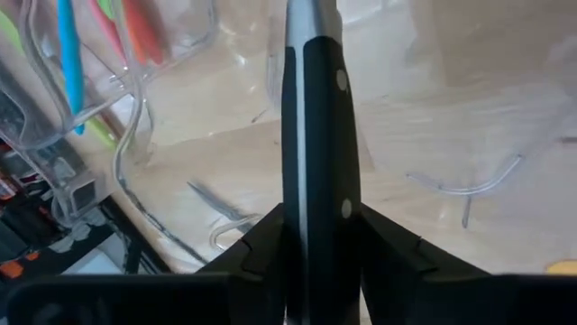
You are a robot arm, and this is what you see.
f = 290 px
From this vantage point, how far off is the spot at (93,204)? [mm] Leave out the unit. 546
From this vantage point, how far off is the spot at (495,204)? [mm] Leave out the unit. 159
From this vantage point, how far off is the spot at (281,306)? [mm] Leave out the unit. 77
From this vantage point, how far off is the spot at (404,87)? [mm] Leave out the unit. 149
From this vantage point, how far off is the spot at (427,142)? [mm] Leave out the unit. 160
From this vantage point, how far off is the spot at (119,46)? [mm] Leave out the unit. 272
